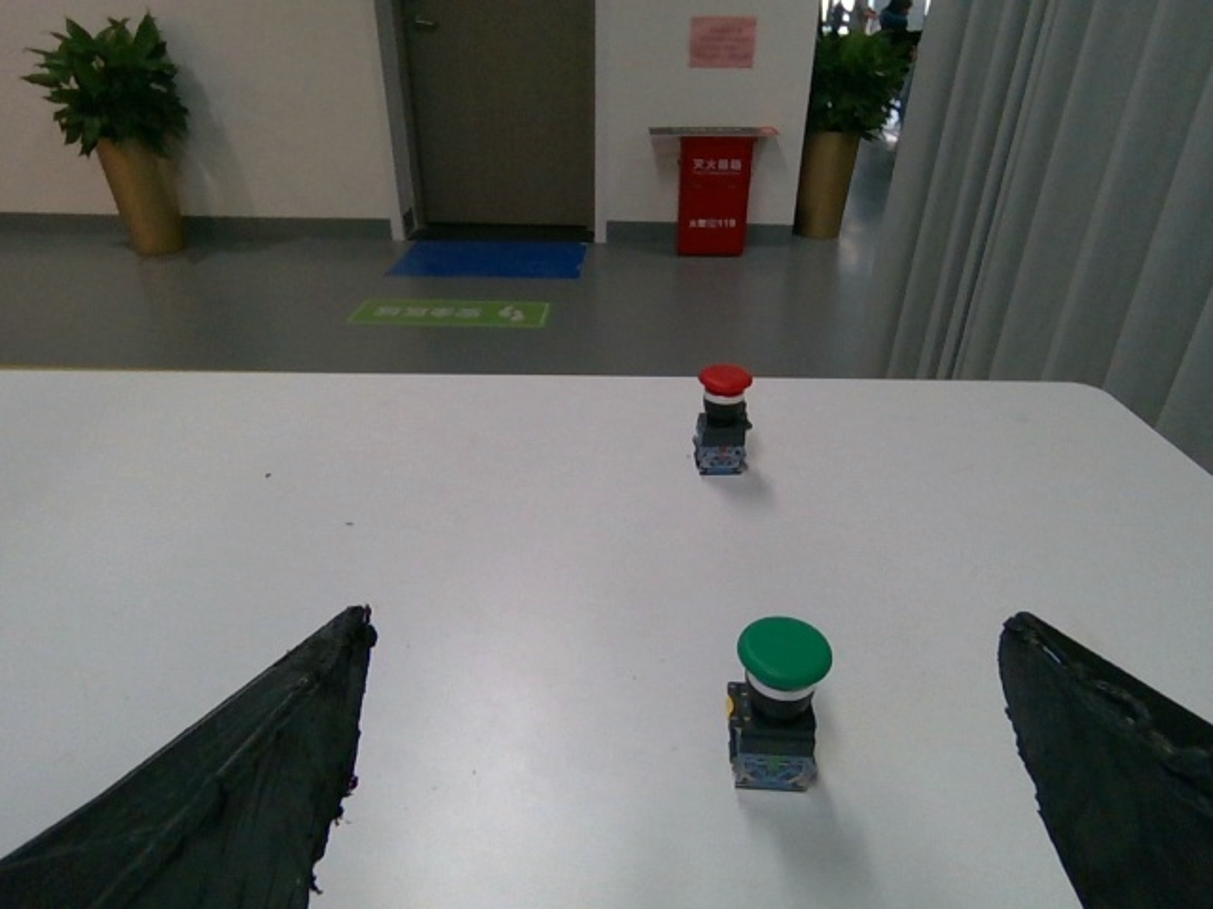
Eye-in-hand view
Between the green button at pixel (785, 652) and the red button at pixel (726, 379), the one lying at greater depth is the red button.
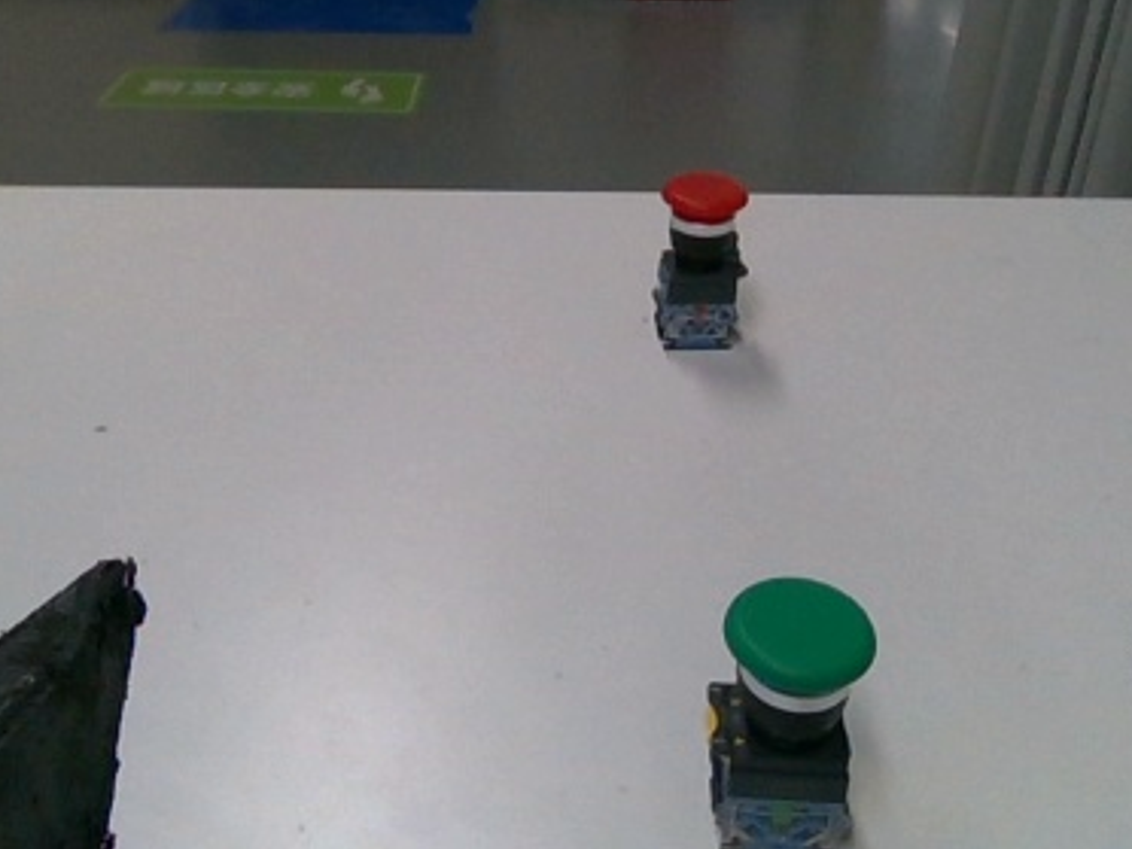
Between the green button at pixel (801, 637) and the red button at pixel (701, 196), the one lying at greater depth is the red button.
